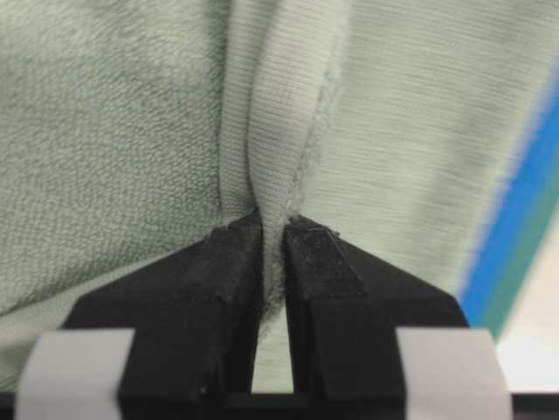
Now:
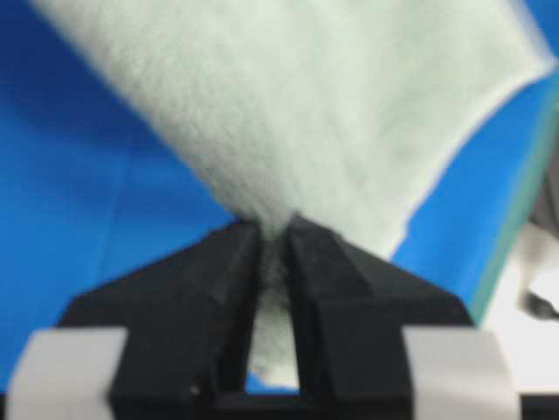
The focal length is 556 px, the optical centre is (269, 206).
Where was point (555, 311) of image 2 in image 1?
out of view
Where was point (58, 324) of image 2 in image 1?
on the gripper
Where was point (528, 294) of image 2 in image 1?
out of view
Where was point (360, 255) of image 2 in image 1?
on the gripper
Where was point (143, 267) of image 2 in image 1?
on the gripper
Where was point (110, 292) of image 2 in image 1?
on the gripper
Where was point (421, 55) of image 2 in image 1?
out of view
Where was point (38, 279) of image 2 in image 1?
out of view
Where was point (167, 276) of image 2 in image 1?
on the gripper
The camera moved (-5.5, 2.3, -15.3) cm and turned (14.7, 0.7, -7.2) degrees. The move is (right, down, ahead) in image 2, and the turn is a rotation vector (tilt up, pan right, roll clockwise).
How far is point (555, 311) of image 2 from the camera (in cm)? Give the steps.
Same point in image 1: out of view, so can't triangulate
Depth by eye ≈ 38.1 cm
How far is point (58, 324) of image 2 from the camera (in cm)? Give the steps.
Same point in image 1: it moves with the camera, so can't triangulate
Depth by eye ≈ 9.4 cm
